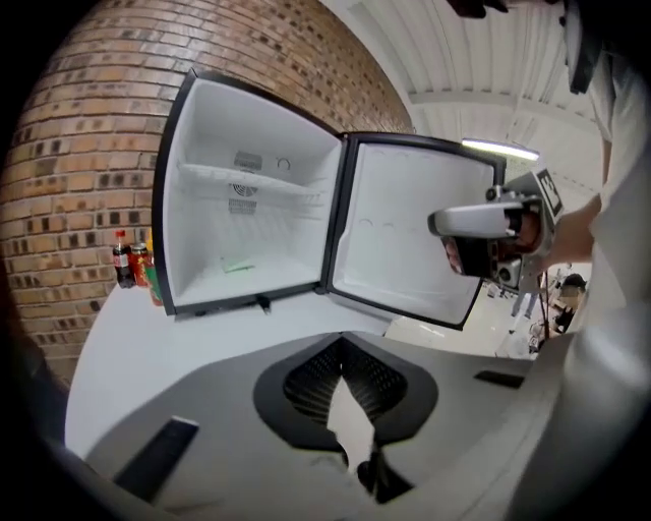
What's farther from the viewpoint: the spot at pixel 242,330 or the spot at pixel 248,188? the spot at pixel 248,188
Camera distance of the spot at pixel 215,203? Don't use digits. thirty-seven centimetres
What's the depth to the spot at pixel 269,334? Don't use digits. twenty-nine centimetres
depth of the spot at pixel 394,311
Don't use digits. thirty-five centimetres
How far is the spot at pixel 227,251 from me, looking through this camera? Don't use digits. forty-three centimetres
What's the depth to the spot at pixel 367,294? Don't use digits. thirty-eight centimetres
